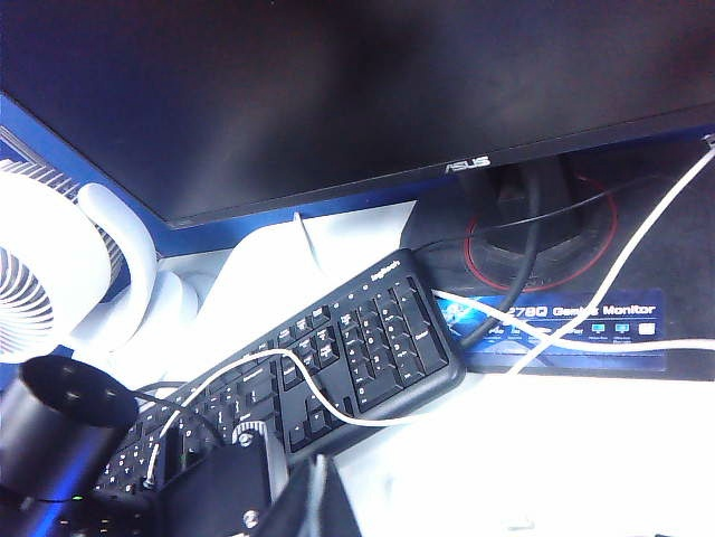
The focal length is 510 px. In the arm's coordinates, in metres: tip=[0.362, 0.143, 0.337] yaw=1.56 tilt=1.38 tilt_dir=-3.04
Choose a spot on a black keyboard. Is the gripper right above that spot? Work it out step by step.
Black keyboard: pixel (373, 341)
Spot straight below the gripper: below the picture
Error right in the picture: about -0.106 m
Error up in the picture: about 0.205 m
Picture right, in the arm's axes = (cos(yaw), sin(yaw)) = (cos(1.56), sin(1.56)) = (0.011, 1.000)
Picture up, in the arm's axes = (-sin(yaw), cos(yaw)) = (-1.000, 0.011)
Move = error right * picture right + error up * picture up = -0.106 * (0.011, 1.000) + 0.205 * (-1.000, 0.011) = (-0.206, -0.104) m
Target = tip + move = (0.362, 0.143) + (-0.206, -0.104) = (0.156, 0.039) m
Distance to move = sqrt((-0.206)^2 + (-0.104)^2) = 0.231 m
Lined up (within 0.02 m)? 0.231 >= 0.02, so no
